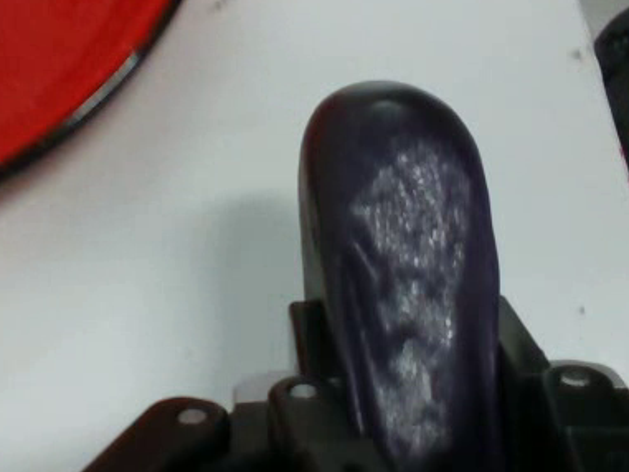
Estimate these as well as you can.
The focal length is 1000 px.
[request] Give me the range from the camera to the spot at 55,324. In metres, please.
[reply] ~0.262m.
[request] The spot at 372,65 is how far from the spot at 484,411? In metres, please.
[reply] ~0.146m.
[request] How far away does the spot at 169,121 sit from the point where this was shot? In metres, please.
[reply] ~0.282m.
